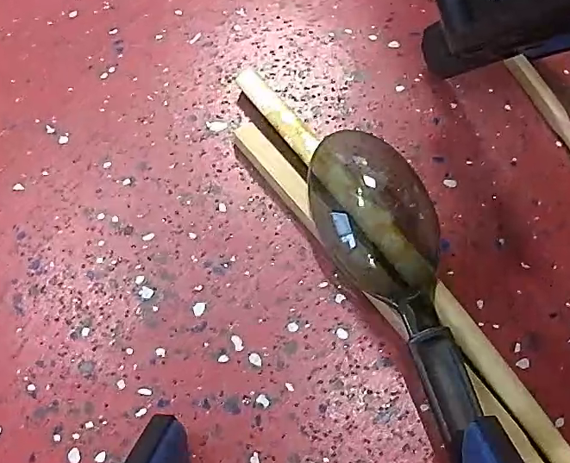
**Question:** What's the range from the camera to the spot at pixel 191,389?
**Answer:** 5.1in

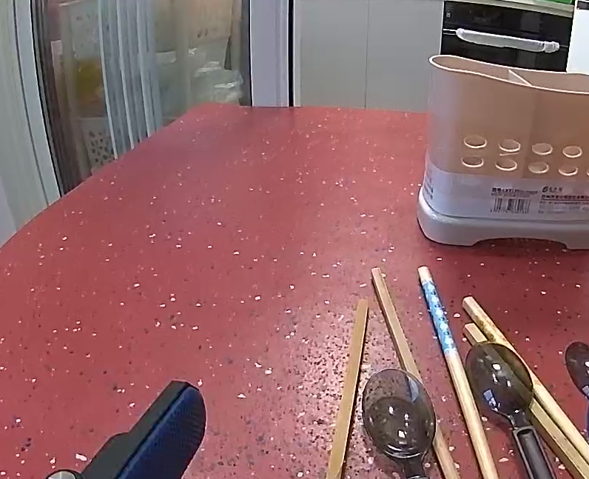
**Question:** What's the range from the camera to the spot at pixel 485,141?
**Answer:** 11.4in

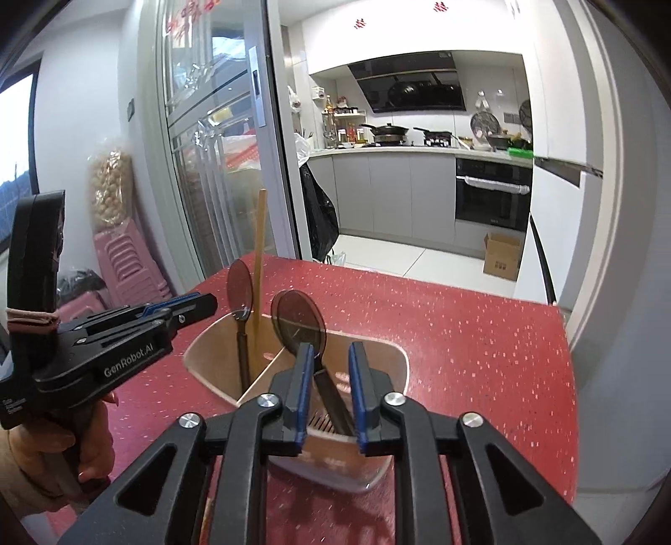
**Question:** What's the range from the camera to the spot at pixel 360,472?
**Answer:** 5.9in

